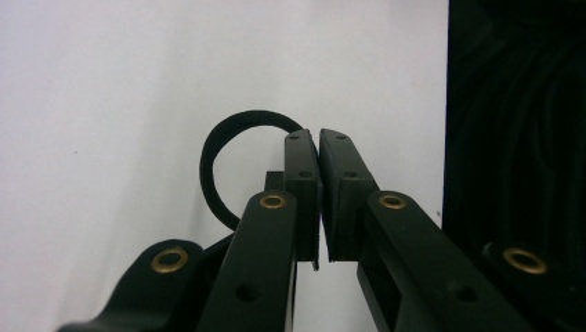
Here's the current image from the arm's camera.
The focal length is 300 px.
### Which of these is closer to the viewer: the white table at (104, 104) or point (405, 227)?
Point (405, 227).

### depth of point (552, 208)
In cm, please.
17.6 centimetres.

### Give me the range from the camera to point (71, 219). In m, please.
0.157 metres.

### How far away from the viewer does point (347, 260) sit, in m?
0.089 metres.

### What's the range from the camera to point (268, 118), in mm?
169 millimetres.

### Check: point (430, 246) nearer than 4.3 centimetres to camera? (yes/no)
No.

